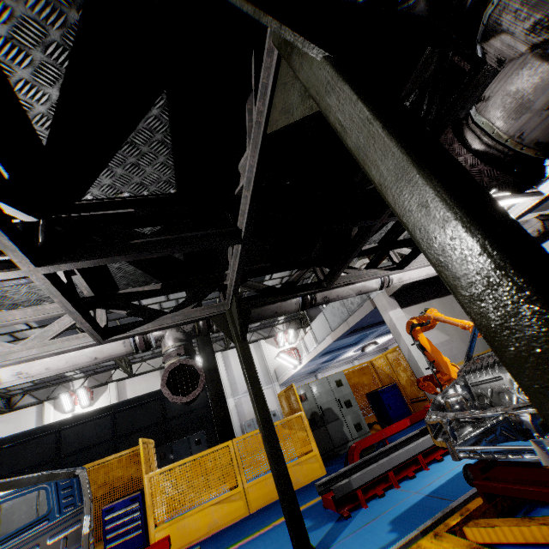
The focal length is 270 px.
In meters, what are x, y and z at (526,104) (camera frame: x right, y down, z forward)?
(1.17, -0.79, 1.28)

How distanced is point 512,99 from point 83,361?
17.5 feet

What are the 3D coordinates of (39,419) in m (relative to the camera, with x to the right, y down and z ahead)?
(-16.15, 10.01, 18.89)

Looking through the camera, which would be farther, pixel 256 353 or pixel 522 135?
pixel 256 353

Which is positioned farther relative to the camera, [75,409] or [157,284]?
[75,409]

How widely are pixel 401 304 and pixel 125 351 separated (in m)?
8.89

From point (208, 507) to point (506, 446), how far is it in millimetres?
6214

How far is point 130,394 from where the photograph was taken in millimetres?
20828

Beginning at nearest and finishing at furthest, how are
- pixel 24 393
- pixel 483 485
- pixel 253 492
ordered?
pixel 483 485 → pixel 253 492 → pixel 24 393

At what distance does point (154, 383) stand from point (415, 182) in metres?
24.5

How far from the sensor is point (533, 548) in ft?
7.25

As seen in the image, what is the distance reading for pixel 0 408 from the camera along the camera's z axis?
17.9 metres

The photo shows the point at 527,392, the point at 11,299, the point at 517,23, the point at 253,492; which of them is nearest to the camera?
the point at 527,392

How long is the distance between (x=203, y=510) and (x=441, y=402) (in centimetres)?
568

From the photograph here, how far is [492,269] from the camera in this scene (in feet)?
2.39

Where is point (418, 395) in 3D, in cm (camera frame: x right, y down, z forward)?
(465, 390, 888)

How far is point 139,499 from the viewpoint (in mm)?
6316

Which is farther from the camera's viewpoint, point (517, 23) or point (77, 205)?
point (77, 205)

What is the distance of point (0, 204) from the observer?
212cm

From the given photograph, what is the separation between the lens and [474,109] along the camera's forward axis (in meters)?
1.51

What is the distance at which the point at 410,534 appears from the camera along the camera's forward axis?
8.30ft

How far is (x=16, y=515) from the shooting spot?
624cm

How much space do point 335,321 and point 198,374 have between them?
1000 centimetres
